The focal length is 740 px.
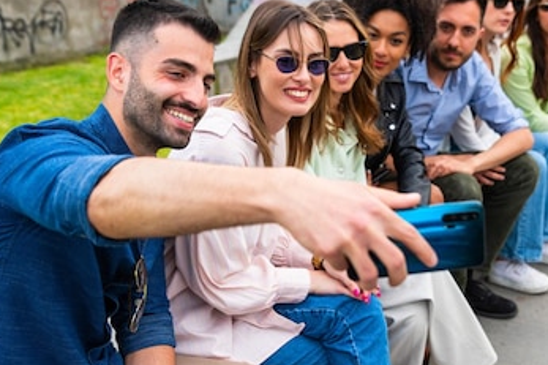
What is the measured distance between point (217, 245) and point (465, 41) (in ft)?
5.89

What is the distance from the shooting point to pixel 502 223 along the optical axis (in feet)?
11.8

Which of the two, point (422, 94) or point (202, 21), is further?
point (422, 94)

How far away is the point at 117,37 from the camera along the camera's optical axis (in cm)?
188

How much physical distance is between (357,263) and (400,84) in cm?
227

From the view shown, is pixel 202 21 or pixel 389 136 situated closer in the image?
pixel 202 21

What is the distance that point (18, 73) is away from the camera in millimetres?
10243

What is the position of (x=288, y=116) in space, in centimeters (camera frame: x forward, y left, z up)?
(237, -5, 21)

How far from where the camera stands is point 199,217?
3.78 feet

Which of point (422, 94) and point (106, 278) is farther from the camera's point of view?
point (422, 94)

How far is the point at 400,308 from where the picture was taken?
242 centimetres

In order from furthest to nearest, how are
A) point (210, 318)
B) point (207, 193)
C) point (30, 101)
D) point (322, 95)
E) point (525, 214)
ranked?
1. point (30, 101)
2. point (525, 214)
3. point (322, 95)
4. point (210, 318)
5. point (207, 193)

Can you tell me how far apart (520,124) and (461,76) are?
384 millimetres

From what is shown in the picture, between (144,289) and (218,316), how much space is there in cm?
31

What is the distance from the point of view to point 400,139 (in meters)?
3.15

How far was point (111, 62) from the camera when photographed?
1.84 metres

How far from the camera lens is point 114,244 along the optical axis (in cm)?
125

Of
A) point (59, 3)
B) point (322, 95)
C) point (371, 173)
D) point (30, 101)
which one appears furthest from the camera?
point (59, 3)

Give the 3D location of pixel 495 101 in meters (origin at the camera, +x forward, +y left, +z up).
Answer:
(3.54, -1.08, 0.39)

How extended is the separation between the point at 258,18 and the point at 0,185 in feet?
3.74

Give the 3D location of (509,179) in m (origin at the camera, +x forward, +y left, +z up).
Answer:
(3.50, -1.14, 0.02)

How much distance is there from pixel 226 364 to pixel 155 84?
2.53 ft

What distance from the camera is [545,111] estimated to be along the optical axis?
4.27 m
